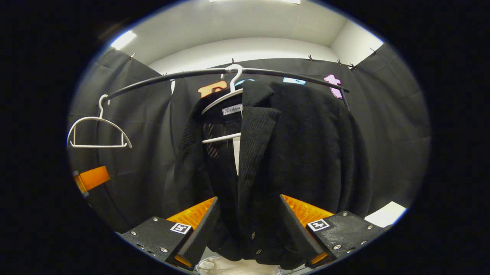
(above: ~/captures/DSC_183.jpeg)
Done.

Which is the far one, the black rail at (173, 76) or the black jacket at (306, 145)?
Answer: The black rail
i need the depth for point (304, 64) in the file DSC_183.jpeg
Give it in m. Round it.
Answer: 0.85 meters
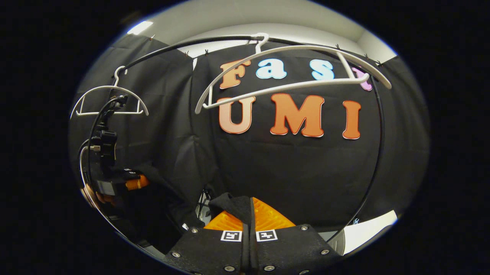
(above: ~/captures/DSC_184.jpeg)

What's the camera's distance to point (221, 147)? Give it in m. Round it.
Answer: 1.08 meters
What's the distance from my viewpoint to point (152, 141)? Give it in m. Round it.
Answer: 0.87 meters
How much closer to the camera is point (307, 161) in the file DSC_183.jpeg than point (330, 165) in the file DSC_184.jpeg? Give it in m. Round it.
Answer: 0.56 meters
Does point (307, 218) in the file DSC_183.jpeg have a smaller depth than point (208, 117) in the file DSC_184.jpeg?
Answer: Yes
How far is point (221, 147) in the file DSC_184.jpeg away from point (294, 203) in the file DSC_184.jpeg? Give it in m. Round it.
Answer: 0.83 meters
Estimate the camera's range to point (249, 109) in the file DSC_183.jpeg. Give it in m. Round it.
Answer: 0.15 meters
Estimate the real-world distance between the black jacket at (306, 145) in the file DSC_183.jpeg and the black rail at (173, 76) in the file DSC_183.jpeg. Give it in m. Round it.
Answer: 0.32 meters
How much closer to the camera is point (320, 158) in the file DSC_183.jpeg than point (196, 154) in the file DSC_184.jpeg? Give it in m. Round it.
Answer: 0.92 meters
